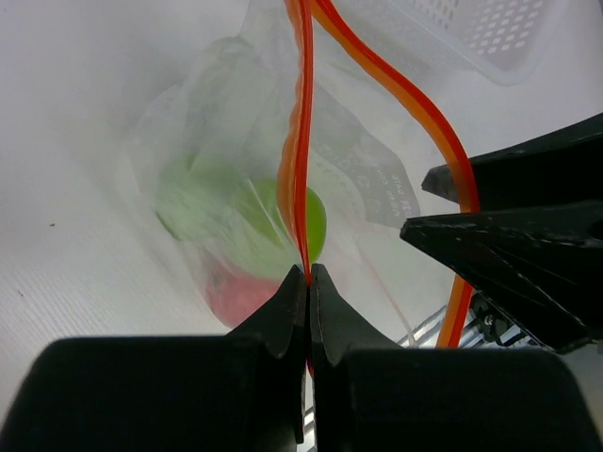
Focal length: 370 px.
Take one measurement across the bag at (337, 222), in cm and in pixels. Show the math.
Actual size ~ 38.0 cm
Opposite edges: (189, 74), (428, 314)
Size in pixels = sqrt((428 - 189)**2 + (314 - 74)**2) = 339 px
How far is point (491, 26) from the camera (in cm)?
37.6
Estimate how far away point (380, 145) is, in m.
0.409
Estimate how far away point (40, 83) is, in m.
0.304
